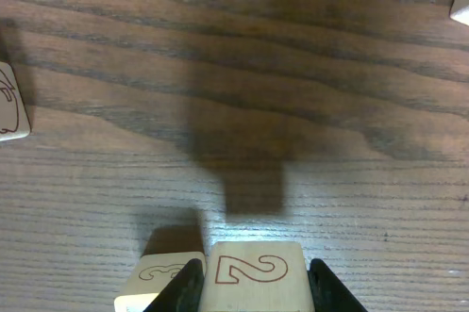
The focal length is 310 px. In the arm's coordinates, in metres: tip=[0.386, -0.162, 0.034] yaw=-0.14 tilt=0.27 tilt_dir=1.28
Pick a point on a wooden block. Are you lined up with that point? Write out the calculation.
Wooden block: pixel (159, 267)
Where the gripper would land: (247, 278)
Gap right in the picture ≈ -0.035 m
Gap up in the picture ≈ -0.011 m, after correcting for the viewing angle (in raw pixels, the point is above the landing spot)
Picture right, in the arm's axes = (cos(yaw), sin(yaw)) = (cos(-0.14), sin(-0.14)) = (0.990, -0.140)
Picture up, in the arm's axes = (-sin(yaw), cos(yaw)) = (0.140, 0.990)
Move = gap right × picture right + gap up × picture up = -0.035 × (0.990, -0.140) + (-0.011) × (0.140, 0.990) = (-0.036, -0.006) m
Goal = tip + move = (0.386, -0.162) + (-0.036, -0.006) = (0.350, -0.168) m
Length of the move = √((-0.036)² + (-0.006)²) = 0.036 m
Lined up (within 0.02 m)? 0.036 ≥ 0.02, so no
